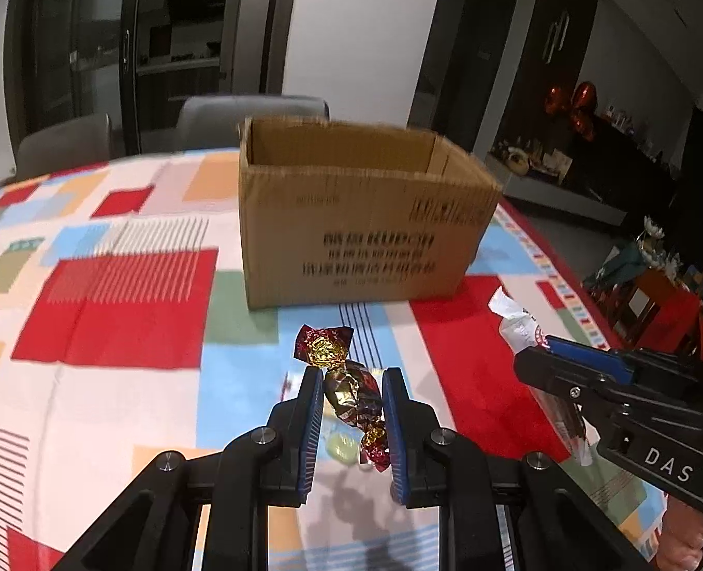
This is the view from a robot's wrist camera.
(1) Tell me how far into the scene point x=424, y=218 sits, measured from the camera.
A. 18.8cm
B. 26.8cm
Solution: B.
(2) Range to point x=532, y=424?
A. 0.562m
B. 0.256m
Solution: B.
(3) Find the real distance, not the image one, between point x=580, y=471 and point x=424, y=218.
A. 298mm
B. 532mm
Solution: A.
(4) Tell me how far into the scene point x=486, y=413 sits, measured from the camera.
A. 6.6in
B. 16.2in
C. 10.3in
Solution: C.
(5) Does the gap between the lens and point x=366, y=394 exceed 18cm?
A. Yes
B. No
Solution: B.
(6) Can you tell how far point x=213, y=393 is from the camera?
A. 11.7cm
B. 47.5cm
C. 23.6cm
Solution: C.
